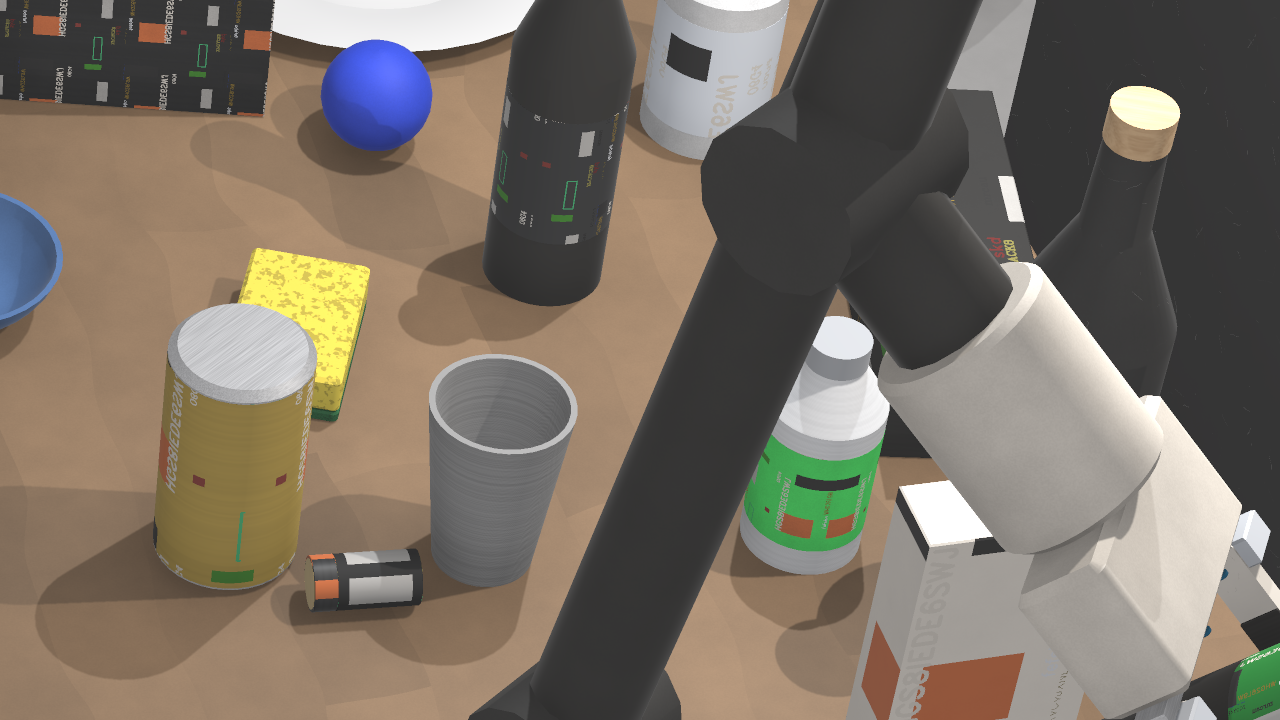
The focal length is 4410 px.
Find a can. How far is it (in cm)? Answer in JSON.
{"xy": [233, 446], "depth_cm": 194.0}
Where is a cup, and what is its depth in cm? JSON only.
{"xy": [494, 463], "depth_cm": 196.4}
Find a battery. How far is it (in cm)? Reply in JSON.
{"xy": [363, 580], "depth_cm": 198.8}
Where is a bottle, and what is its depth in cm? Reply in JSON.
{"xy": [819, 458], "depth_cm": 201.3}
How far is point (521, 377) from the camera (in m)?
2.012
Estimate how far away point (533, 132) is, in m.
2.116
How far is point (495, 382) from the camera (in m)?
2.014
